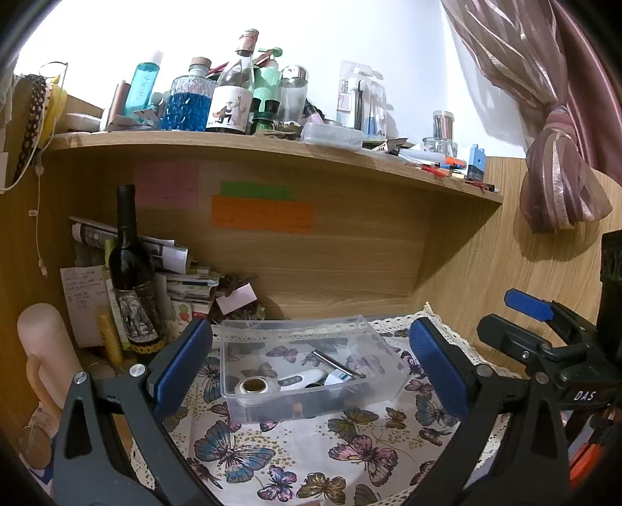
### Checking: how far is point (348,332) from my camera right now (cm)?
~45.6 cm

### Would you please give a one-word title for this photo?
Clutter

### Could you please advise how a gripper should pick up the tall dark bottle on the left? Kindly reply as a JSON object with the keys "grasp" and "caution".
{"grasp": "Close the jaws around the sides of the bottle's body and keep it upright while lifting", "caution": "It looks like glass, so grip gently and avoid knocking the papers and items next to it"}

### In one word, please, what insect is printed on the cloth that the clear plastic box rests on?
Butterfly

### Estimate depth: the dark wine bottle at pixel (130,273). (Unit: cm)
~24.7 cm

